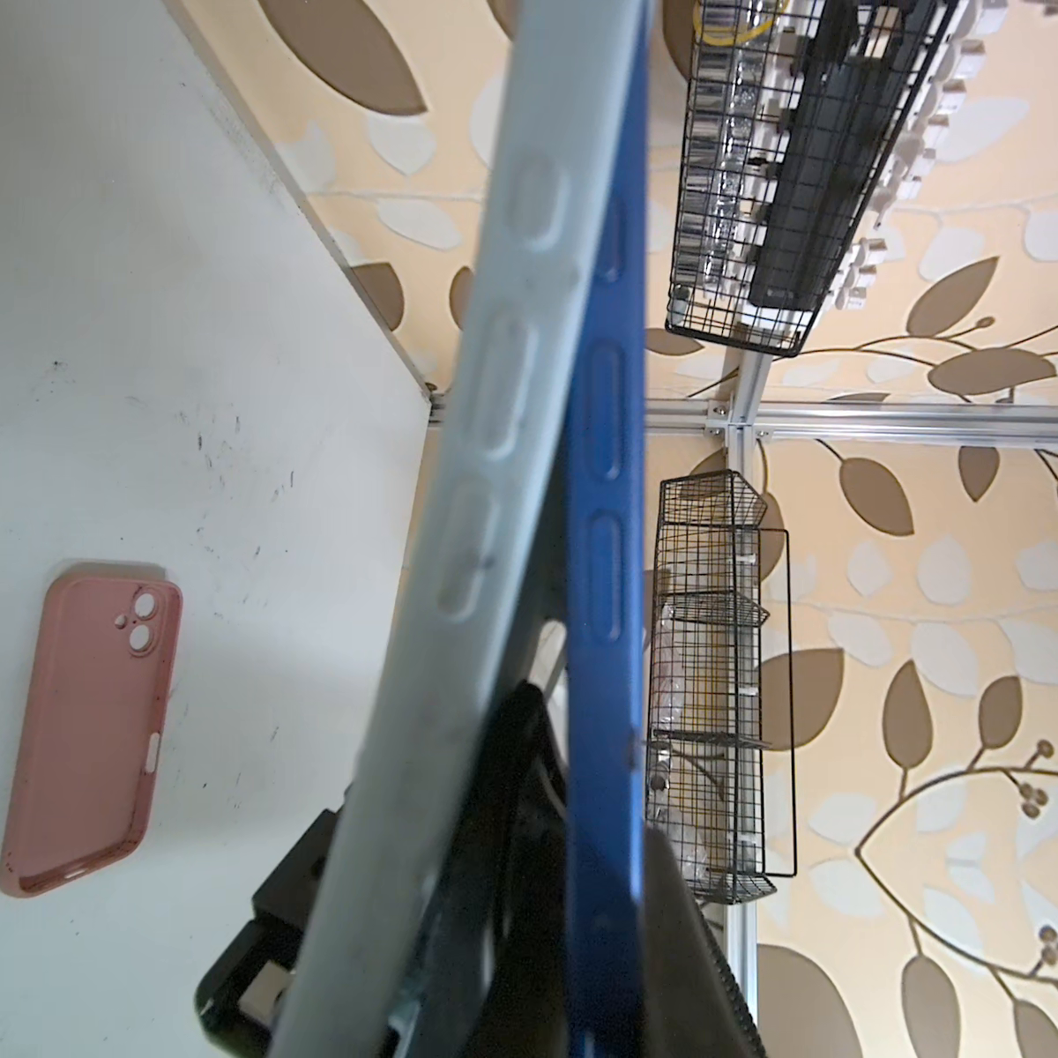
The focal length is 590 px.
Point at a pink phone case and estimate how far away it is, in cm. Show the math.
Pixel: (80, 802)
Endpoints: (23, 727), (158, 750)
Apparent size = √((158 − 23)² + (750 − 727)²) = 137 px
True size ≈ 7.6 cm
Depth = focal length × true size / apparent size = 590 × 7.6 / 137 = 32.7 cm
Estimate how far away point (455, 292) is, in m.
0.628
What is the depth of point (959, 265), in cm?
54.6
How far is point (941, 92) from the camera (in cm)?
24.7
